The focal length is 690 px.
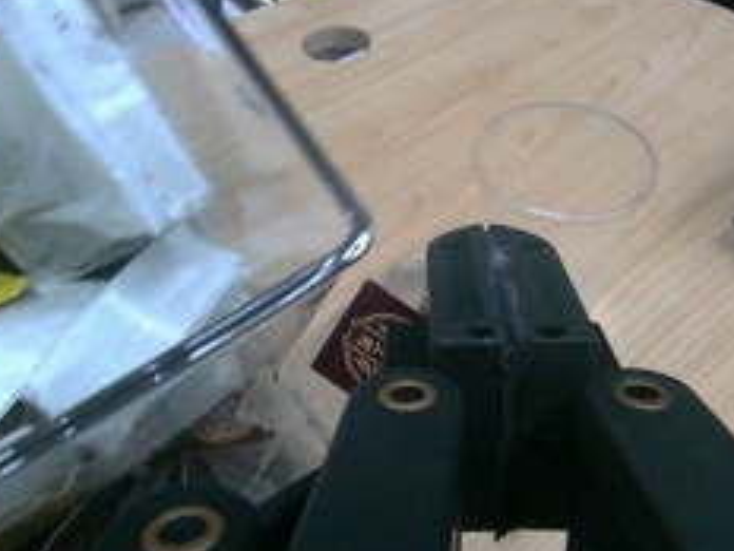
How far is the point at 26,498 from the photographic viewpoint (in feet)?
0.370

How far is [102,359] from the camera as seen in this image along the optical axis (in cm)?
11.7

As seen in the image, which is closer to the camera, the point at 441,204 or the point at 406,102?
the point at 441,204

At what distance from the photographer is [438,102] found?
0.443 metres

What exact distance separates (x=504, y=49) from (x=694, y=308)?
9.77 inches

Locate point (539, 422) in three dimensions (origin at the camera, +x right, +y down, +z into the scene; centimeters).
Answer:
(2.1, 1.8, 8.2)

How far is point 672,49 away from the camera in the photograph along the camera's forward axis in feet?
1.539

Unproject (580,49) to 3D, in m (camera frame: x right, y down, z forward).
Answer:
(0.153, -0.161, 0.476)

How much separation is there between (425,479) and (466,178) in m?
0.343

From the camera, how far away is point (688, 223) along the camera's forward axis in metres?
0.356

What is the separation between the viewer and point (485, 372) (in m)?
0.081

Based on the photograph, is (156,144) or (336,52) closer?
(156,144)

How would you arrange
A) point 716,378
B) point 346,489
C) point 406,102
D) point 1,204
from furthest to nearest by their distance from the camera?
1. point 406,102
2. point 716,378
3. point 1,204
4. point 346,489

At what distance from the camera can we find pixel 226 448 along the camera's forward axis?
194mm

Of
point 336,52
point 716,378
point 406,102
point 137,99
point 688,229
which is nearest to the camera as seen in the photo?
point 137,99

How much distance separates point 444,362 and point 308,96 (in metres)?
0.400

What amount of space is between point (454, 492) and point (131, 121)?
7.6cm

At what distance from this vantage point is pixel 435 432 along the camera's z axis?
2.70 inches

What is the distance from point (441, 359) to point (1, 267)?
10.0cm

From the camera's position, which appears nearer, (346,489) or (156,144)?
(346,489)

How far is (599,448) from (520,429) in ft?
0.046

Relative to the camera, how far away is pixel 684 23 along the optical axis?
1.603 feet

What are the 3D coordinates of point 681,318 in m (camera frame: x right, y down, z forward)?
(0.150, 0.020, 0.316)
